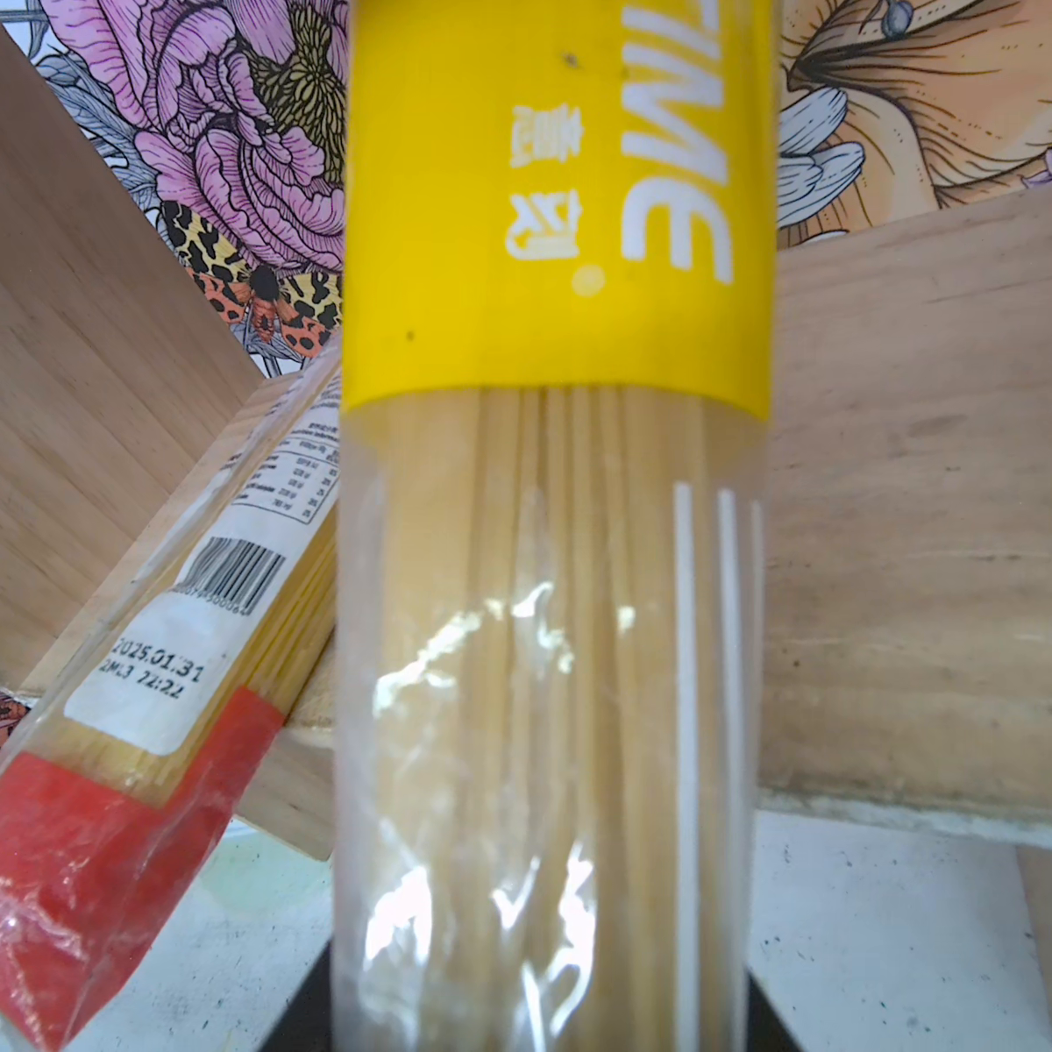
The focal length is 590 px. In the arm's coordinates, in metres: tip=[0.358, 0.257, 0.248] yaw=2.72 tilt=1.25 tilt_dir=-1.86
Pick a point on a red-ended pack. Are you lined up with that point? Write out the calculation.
Red-ended pack: pixel (138, 746)
Where the gripper would land if lowered straight down: (571, 934)
Gap right in the image ≈ -0.098 m
Gap up in the image ≈ 0.040 m
Image right, in the arm's axes = (cos(yaw), sin(yaw)) = (cos(2.72), sin(2.72)) = (-0.912, 0.409)
Image up, in the arm's axes = (-sin(yaw), cos(yaw)) = (-0.409, -0.912)
Move = gap right × image right + gap up × image up = -0.098 × (-0.912, 0.409) + 0.040 × (-0.409, -0.912) = (0.073, -0.077) m
Goal = tip + move = (0.358, 0.257) + (0.073, -0.077) = (0.431, 0.180) m
Length of the move = √(0.073² + (-0.077)²) = 0.106 m
Lined up (within 0.02 m)? 0.106 ≥ 0.02, so no
